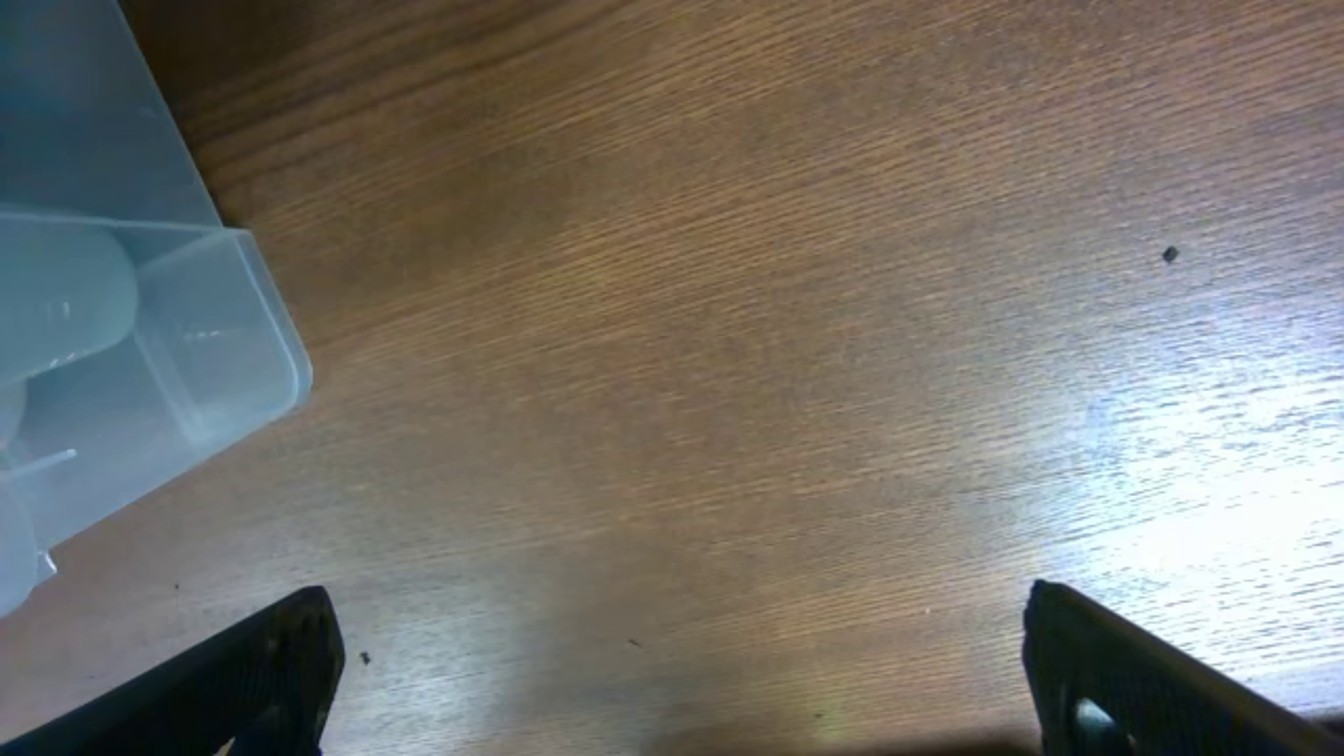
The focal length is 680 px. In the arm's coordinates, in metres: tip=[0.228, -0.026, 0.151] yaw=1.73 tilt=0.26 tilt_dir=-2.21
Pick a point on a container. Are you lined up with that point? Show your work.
Container: pixel (152, 349)
Going straight down, the gripper lands at: (747, 366)
Gap right in the picture ≈ -0.258 m
Gap up in the picture ≈ -0.004 m
Picture right, in the arm's axes = (cos(yaw), sin(yaw)) = (cos(1.73), sin(1.73)) = (-0.159, 0.987)
Picture up, in the arm's axes = (-sin(yaw), cos(yaw)) = (-0.987, -0.159)
Move = gap right * picture right + gap up * picture up = -0.258 * (-0.159, 0.987) + (-0.004) * (-0.987, -0.159) = (0.045, -0.254) m
Goal = tip + move = (0.228, -0.026) + (0.045, -0.254) = (0.273, -0.280) m
Length of the move = sqrt(0.045^2 + (-0.254)^2) = 0.258 m
Lined up (within 0.02 m)? 0.258 >= 0.02, so no
